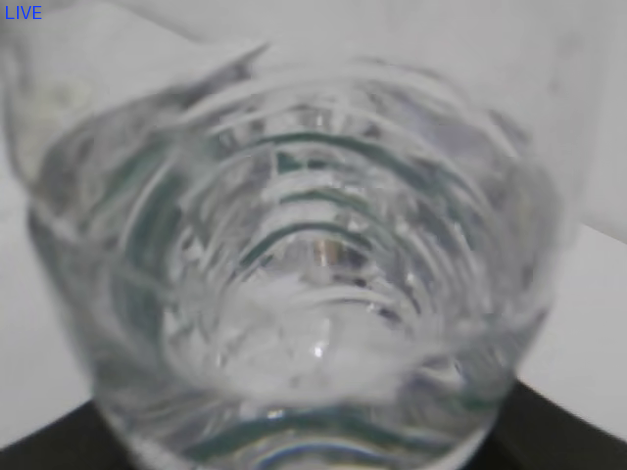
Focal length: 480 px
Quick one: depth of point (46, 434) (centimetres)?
6.6 centimetres

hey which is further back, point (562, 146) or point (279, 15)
point (279, 15)

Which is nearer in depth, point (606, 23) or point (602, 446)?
point (602, 446)

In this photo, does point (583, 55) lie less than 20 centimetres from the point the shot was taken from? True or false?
false

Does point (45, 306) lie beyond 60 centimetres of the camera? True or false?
false

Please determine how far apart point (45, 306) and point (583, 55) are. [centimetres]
47.1 centimetres

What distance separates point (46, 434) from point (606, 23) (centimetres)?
45.3 centimetres

